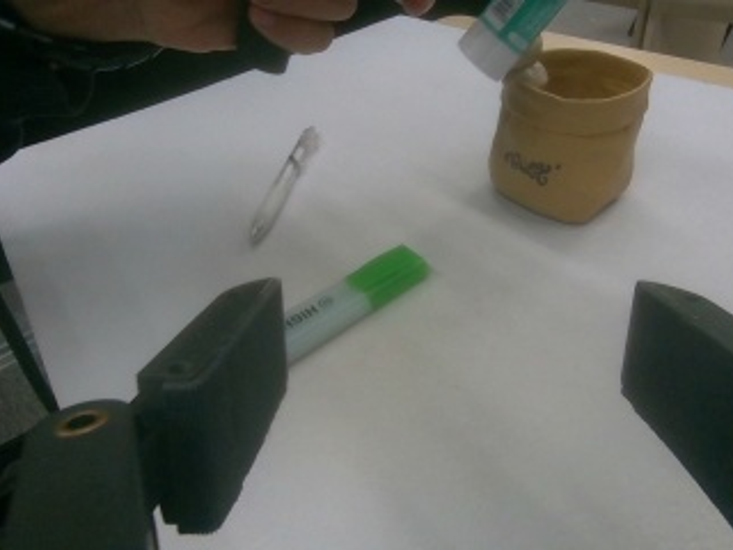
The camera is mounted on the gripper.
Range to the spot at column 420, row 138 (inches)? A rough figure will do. 15
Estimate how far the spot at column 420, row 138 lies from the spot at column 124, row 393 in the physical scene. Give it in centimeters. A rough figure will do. 27
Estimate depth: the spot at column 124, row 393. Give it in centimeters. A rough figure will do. 25
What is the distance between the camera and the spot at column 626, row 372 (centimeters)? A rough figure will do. 10
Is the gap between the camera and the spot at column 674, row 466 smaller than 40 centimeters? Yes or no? yes
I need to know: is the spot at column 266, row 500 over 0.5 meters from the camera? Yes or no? no
